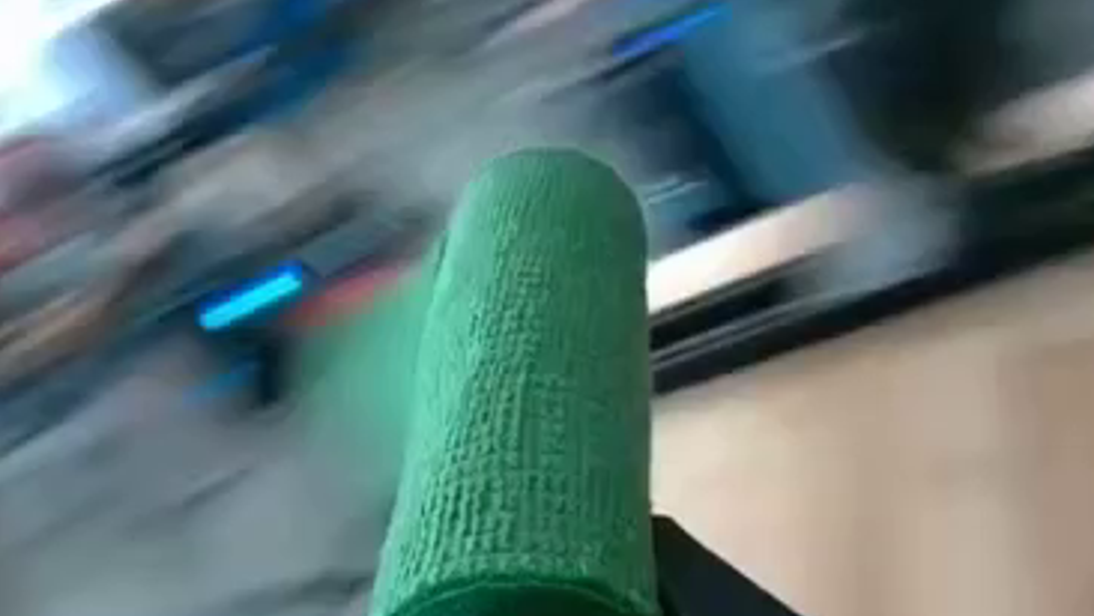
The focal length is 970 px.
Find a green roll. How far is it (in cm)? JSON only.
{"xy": [521, 515], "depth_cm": 8.6}
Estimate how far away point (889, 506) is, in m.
0.456
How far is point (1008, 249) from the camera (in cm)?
51.9
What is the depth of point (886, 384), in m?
0.519
